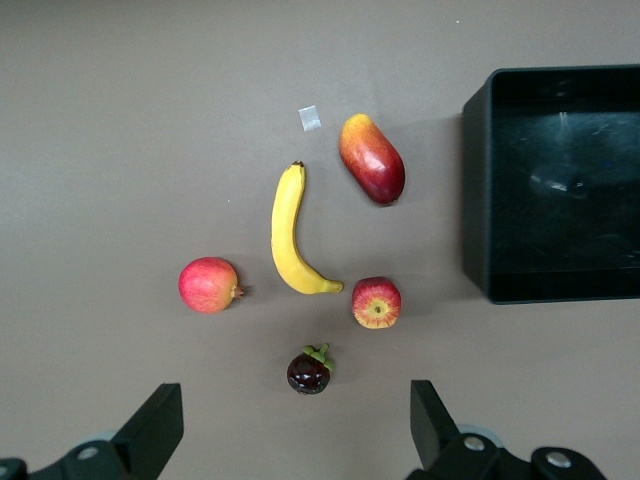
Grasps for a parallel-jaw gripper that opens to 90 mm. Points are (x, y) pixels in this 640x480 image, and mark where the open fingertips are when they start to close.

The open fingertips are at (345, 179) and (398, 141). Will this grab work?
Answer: Yes

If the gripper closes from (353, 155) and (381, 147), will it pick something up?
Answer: No

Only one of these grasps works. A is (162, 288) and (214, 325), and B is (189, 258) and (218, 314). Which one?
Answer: B

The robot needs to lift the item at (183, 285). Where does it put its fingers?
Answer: [[188, 258], [230, 308]]

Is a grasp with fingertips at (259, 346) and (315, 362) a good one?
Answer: No

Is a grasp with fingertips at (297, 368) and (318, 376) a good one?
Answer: No

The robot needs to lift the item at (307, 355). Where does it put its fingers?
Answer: [[282, 363], [339, 372]]

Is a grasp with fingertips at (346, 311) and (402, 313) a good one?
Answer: Yes

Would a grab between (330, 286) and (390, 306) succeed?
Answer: No

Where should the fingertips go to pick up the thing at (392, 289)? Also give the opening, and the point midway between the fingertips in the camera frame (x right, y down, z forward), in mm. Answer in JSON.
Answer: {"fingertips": [[345, 300], [406, 298]], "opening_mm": 84, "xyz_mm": [72, 76, 534]}

